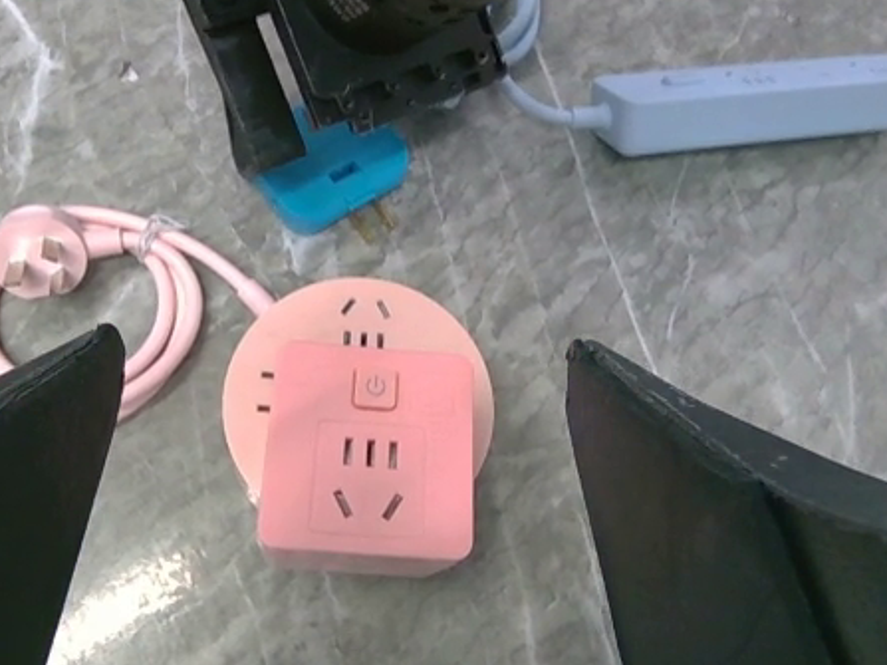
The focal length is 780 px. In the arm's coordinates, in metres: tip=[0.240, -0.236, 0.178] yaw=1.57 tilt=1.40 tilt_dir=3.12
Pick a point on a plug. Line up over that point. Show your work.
Plug: at (38, 255)
Spot straight below the gripper: (321, 460)
Error right in the image ~ -0.112 m
Error up in the image ~ 0.091 m
Image right, in the arm's axes = (cos(yaw), sin(yaw)) = (cos(1.57), sin(1.57)) = (0.001, 1.000)
Image up, in the arm's axes = (-sin(yaw), cos(yaw)) = (-1.000, 0.001)
Move = error right * image right + error up * image up = -0.112 * (0.001, 1.000) + 0.091 * (-1.000, 0.001) = (-0.091, -0.112) m
Target = tip + move = (0.240, -0.236) + (-0.091, -0.112) = (0.149, -0.348) m
Length of the move = sqrt((-0.091)**2 + (-0.112)**2) = 0.144 m
Already lined up (within 0.02 m)? 0.144 >= 0.02, so no
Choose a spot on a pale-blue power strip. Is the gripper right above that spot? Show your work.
Pale-blue power strip: at (699, 108)
Spot straight below the gripper: (321, 460)
Error right in the image ~ 0.168 m
Error up in the image ~ 0.180 m
Image right, in the arm's axes = (cos(yaw), sin(yaw)) = (cos(1.57), sin(1.57)) = (0.001, 1.000)
Image up, in the arm's axes = (-sin(yaw), cos(yaw)) = (-1.000, 0.001)
Move = error right * image right + error up * image up = 0.168 * (0.001, 1.000) + 0.180 * (-1.000, 0.001) = (-0.180, 0.168) m
Target = tip + move = (0.240, -0.236) + (-0.180, 0.168) = (0.060, -0.068) m
Length of the move = sqrt((-0.180)**2 + 0.168**2) = 0.246 m
Lined up (within 0.02 m)? 0.246 >= 0.02, so no
